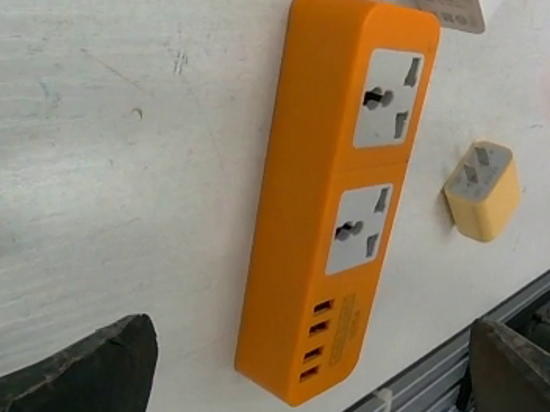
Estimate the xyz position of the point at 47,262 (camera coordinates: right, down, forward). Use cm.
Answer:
(-6.4, 1.6, 18.0)

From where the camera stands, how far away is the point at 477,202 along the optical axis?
330 mm

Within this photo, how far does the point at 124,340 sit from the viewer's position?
5.12 inches

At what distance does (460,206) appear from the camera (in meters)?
0.341

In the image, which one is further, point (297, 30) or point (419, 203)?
point (419, 203)

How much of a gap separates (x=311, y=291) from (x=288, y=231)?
24 mm

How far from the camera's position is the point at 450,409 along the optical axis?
509 mm

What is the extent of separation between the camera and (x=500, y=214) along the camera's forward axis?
348mm

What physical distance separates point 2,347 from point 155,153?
0.071 m

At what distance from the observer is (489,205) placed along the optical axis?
0.333 metres

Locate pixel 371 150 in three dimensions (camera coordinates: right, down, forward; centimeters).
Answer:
(3.5, -2.0, 22.2)

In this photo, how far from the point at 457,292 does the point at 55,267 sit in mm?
306

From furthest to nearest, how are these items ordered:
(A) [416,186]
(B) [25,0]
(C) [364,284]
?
(A) [416,186] > (C) [364,284] > (B) [25,0]

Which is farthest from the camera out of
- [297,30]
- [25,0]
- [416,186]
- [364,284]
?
[416,186]

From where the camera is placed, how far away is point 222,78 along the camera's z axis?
0.664ft

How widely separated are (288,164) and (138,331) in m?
0.099

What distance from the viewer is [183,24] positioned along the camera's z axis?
0.185m

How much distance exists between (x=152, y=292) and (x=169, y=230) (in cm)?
2.3

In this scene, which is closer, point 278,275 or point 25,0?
point 25,0

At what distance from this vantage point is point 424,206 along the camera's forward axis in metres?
0.335

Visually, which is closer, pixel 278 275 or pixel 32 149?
pixel 32 149

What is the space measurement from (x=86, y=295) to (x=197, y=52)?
0.082m

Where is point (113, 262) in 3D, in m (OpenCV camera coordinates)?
(-0.050, 0.018, 0.196)
